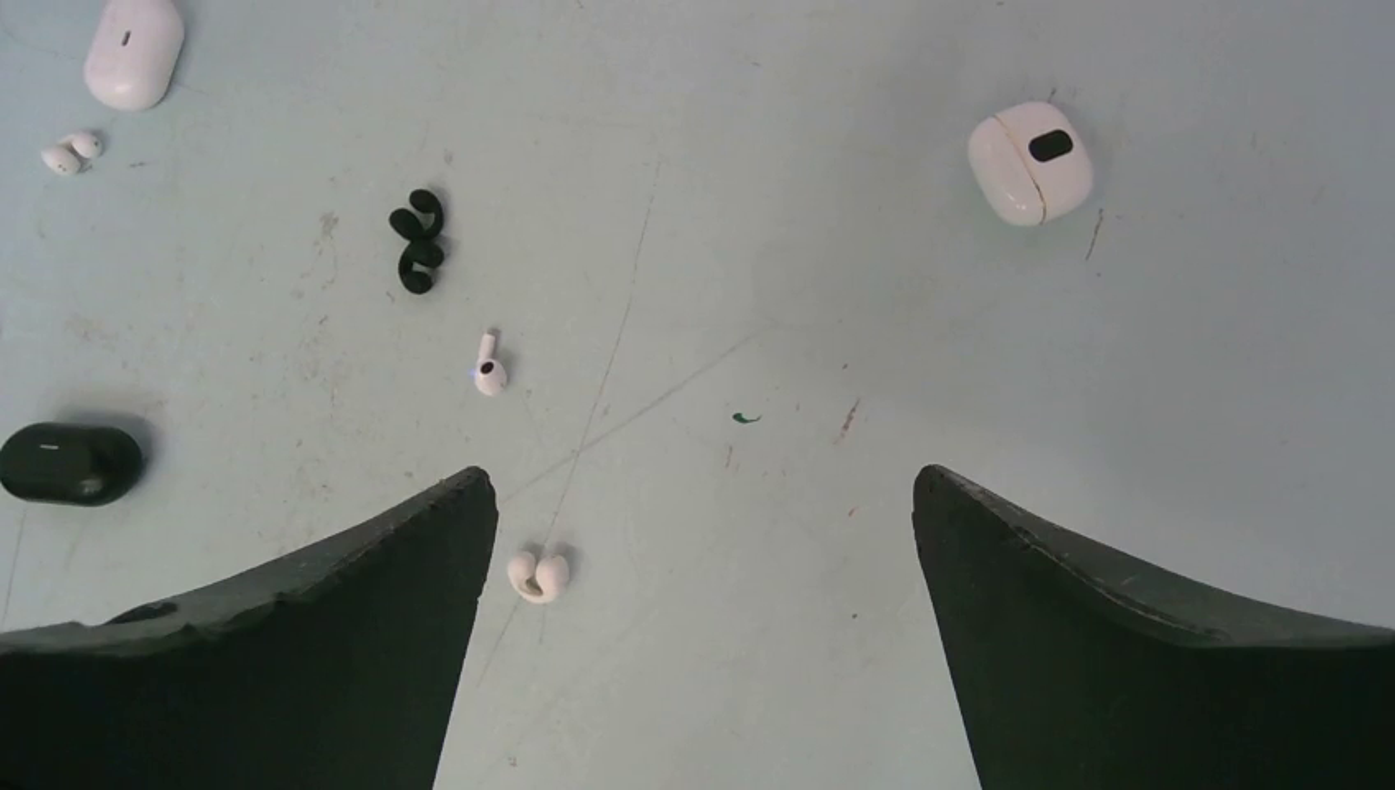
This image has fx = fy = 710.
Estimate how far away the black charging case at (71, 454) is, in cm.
33.7
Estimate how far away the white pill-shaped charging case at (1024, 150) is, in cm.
31.6
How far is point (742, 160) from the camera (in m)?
0.344
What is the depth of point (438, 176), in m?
0.362
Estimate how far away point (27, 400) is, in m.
0.369
